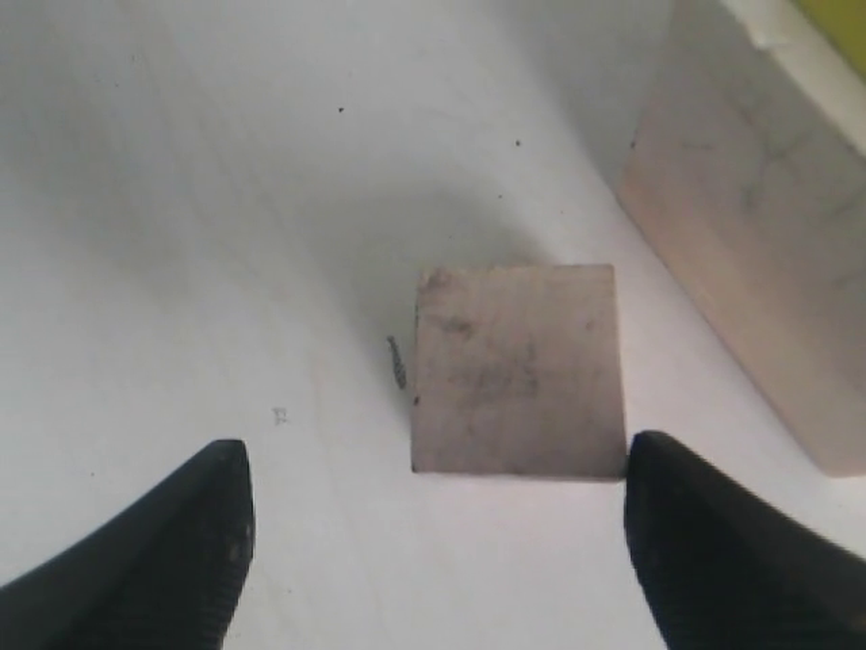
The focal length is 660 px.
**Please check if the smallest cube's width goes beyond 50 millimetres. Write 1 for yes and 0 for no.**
0

